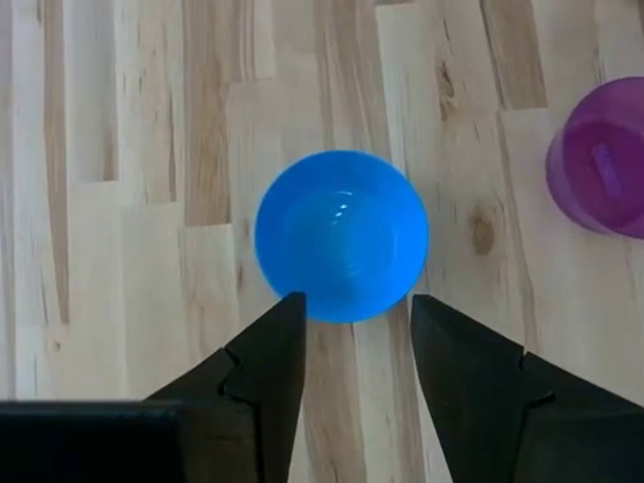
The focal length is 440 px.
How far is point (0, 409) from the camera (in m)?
0.039
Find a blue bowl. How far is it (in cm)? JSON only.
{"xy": [341, 230], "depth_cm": 34.3}
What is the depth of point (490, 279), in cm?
34.0
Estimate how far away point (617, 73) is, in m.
0.356
